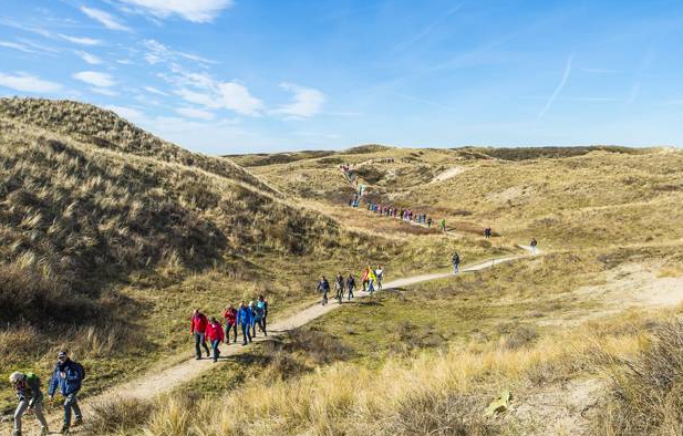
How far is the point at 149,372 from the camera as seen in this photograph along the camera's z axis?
12728mm

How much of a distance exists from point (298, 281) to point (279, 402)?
18.2m

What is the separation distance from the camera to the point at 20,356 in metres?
12.3

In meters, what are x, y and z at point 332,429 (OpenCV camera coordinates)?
(-0.14, 3.18, 6.24)

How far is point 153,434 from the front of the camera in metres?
7.22

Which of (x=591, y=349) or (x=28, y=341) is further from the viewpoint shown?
(x=28, y=341)

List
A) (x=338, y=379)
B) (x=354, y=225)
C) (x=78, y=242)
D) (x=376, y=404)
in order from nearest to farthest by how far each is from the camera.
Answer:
(x=376, y=404)
(x=338, y=379)
(x=78, y=242)
(x=354, y=225)

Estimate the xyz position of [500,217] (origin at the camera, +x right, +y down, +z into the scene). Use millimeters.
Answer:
(21732, 25, 59099)

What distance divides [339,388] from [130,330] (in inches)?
434

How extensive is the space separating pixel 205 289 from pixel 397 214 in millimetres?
45509

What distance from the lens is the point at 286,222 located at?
1357 inches

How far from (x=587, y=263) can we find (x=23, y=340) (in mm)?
29544

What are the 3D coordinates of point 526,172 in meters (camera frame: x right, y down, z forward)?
(32.43, -7.94, 76.54)

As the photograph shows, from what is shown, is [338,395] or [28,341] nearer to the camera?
[338,395]

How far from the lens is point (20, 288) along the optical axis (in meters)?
14.6

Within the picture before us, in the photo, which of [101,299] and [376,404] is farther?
[101,299]

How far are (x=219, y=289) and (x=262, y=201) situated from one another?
15671 millimetres

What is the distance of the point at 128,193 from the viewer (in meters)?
28.4

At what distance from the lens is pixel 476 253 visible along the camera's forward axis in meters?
36.5

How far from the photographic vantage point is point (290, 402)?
750 cm

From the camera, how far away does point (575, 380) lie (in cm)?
659

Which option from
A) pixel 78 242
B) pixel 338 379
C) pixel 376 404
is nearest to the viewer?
pixel 376 404

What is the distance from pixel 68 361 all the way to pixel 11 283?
300 inches
